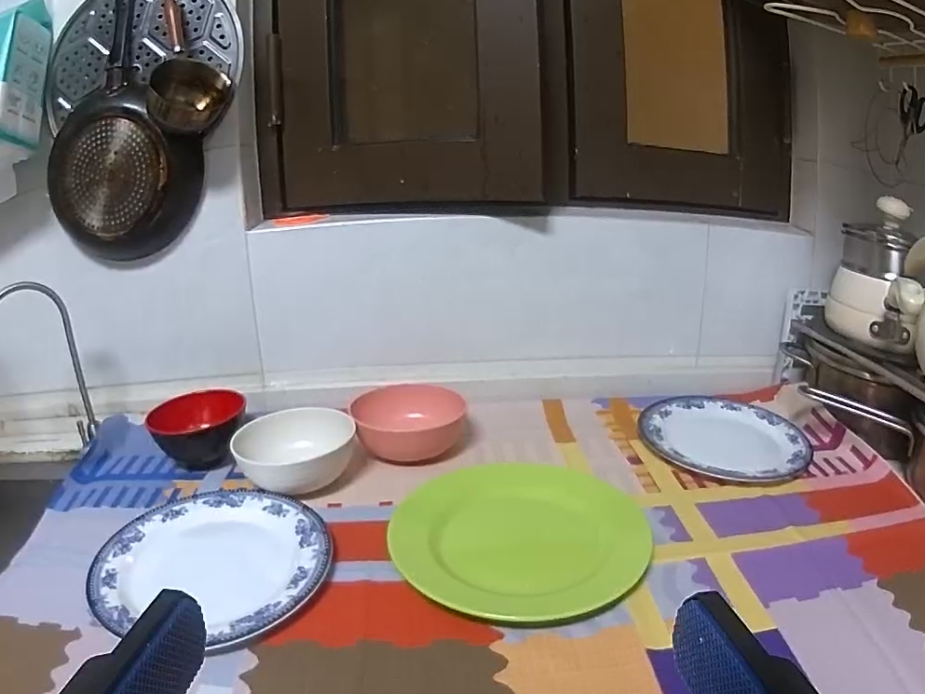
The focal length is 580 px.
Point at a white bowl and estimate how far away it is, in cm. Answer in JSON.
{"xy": [288, 440], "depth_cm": 61.4}
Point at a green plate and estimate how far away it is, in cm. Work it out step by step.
Position in the image: (500, 540)
Endpoints: (388, 544), (652, 544)
Size in the image = 652 − 388 = 264 px
Actual size ≈ 21.7 cm
Depth = focal length × actual size ÷ size in the image = 580 × 21.7 ÷ 264 = 47.7 cm
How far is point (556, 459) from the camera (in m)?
0.612
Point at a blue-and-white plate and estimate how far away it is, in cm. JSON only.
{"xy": [251, 553], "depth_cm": 47.1}
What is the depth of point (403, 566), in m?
0.434
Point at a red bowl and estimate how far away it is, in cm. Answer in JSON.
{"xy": [205, 435], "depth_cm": 57.2}
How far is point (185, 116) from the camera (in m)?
0.522
